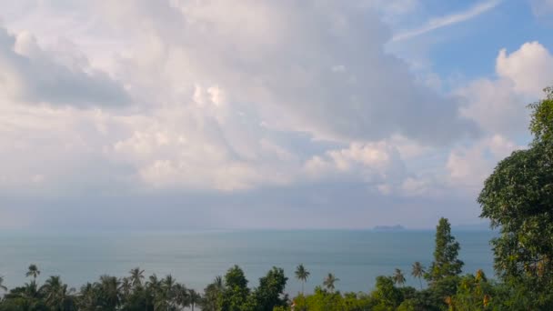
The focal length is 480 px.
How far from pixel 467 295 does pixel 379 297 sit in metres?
19.2

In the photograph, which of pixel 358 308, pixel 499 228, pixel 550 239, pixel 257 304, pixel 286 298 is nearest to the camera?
pixel 550 239

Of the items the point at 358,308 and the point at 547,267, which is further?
the point at 358,308

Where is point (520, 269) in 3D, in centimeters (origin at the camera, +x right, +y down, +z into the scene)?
(817, 382, 1611)

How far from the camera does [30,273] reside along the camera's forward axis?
6806cm

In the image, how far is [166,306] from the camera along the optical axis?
65.7 metres

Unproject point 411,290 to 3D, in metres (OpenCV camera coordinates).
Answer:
(15.70, 15.70, 55.94)

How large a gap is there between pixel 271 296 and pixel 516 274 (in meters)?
27.9

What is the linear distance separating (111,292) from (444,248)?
141 ft

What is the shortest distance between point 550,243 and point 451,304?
1026 cm

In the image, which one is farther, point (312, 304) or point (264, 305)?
point (264, 305)

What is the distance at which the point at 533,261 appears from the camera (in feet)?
51.8

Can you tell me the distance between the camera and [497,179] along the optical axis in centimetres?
1555

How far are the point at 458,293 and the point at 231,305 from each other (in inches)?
928

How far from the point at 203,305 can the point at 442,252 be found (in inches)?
1304

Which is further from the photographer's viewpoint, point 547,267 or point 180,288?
point 180,288

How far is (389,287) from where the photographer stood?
44.8 meters

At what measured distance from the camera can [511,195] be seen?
1498cm

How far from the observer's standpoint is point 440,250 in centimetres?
6128

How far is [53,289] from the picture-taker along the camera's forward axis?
5878 centimetres

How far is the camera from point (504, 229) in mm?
15891

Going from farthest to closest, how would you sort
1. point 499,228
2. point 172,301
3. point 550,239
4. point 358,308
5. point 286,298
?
point 172,301
point 286,298
point 358,308
point 499,228
point 550,239

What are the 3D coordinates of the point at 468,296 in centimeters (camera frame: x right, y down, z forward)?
(816, 600, 2042)
